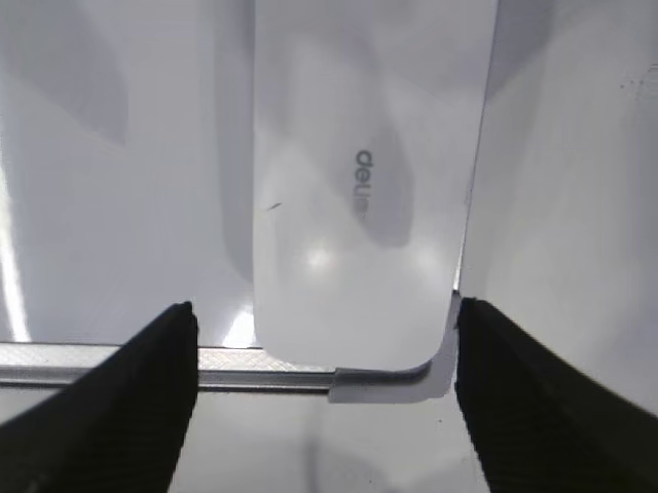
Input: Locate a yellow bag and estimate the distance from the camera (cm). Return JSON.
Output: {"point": null, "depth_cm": null}
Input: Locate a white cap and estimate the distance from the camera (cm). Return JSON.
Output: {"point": null, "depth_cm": null}
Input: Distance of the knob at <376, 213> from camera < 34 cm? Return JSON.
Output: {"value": null}
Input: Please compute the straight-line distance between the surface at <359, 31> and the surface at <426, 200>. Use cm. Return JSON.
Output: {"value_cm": 5.2}
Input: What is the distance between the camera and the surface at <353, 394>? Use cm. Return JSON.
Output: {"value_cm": 20.0}
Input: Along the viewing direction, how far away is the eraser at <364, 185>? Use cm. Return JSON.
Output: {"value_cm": 14.9}
